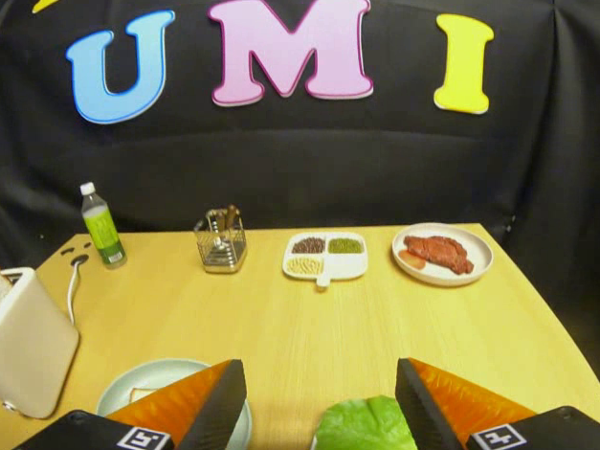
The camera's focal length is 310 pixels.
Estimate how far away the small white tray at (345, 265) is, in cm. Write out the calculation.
Actual size ~ 16.1 cm
Edges: (282, 259), (367, 259)
Size in the image = 367 - 282 = 85 px
Distance from the camera = focal length * actual size / size in the image = 310 * 16.1 / 85 = 58.7 cm
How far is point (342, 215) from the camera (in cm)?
78.7
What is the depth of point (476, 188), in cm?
77.0
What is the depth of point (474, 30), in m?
0.540
